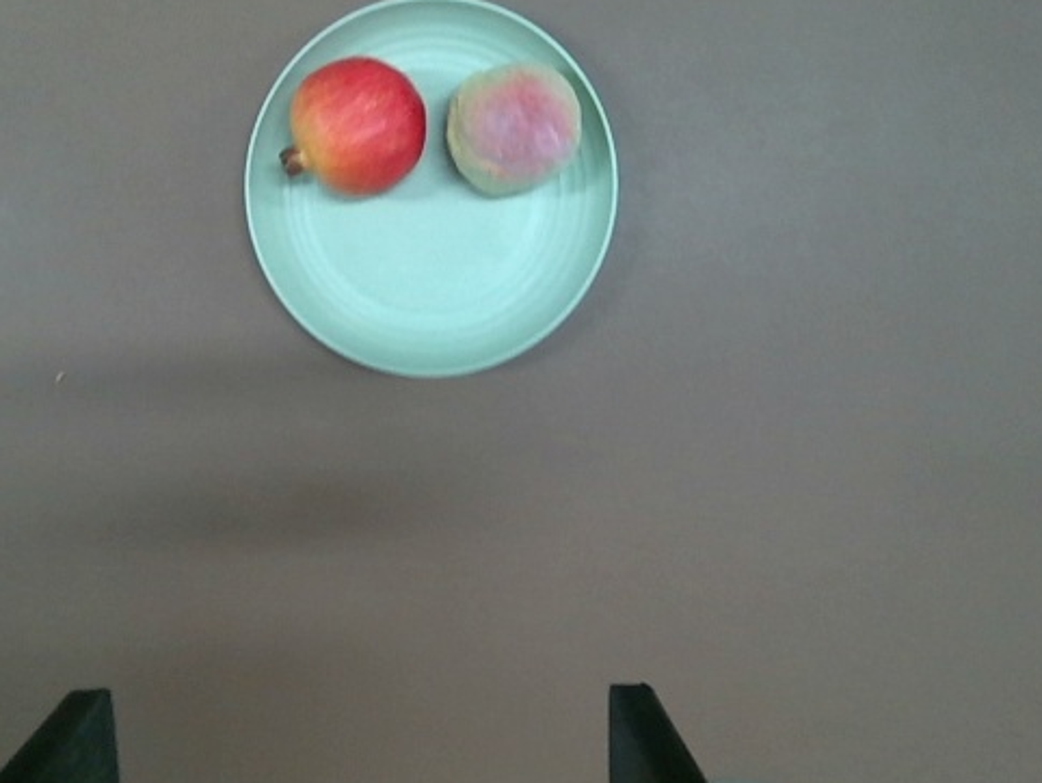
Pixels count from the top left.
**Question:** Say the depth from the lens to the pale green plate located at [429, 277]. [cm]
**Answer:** about 53.2 centimetres

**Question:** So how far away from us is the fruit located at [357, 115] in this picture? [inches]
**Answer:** about 18.3 inches

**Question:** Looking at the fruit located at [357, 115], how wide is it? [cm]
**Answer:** about 7.7 centimetres

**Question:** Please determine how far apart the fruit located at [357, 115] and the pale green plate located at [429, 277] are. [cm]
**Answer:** about 11.3 centimetres

